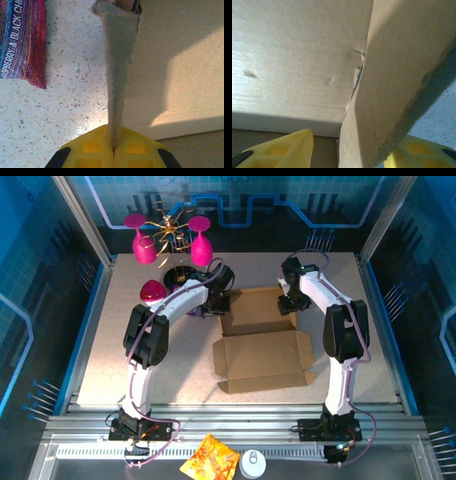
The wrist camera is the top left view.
Question: For alignment with the raspberry snack packet at <24, 38>, what lateral step should the arm take, in cm? Round it.
Answer: left 7cm

Question: In the camera on the hand, the raspberry snack packet at <24, 38> is how much up or down from the gripper center line, in cm? Round it.
Answer: up 6cm

Question: Report the depth value at the raspberry snack packet at <24, 38>. (Unit: cm) Round it.
Answer: 11cm

